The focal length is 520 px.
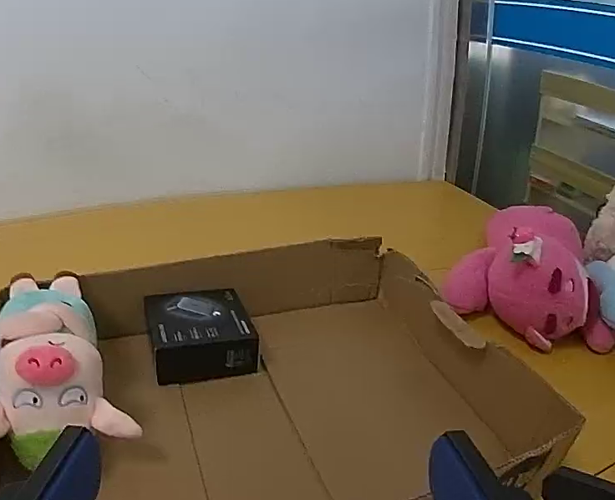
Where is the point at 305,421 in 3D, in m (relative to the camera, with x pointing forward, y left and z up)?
(0.429, 0.000, -0.149)

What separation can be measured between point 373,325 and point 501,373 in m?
0.187

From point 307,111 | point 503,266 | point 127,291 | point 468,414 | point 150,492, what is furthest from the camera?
point 307,111

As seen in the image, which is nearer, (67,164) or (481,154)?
(67,164)

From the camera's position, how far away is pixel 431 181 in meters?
1.134

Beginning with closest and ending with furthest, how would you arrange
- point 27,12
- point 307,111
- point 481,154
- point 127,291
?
1. point 127,291
2. point 27,12
3. point 307,111
4. point 481,154

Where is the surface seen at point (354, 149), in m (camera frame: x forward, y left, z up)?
(1.060, -0.100, 0.211)

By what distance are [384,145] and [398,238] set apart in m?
0.331

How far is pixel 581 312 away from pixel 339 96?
2.131 ft

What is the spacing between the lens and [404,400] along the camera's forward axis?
1.521ft

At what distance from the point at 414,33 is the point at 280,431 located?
88.2 cm

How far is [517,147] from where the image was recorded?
3.379 feet

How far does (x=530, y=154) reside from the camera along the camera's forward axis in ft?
3.283

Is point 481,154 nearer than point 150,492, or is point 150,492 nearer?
point 150,492

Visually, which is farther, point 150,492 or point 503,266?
point 503,266

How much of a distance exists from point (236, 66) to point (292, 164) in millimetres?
229

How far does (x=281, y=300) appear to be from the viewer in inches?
23.20

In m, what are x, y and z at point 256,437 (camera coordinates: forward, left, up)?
(0.410, 0.041, -0.157)

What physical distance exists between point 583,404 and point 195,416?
0.393 metres

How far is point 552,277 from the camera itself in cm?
52.4

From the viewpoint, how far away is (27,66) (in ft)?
2.442

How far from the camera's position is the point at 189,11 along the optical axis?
819 millimetres

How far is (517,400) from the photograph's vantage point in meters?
0.397
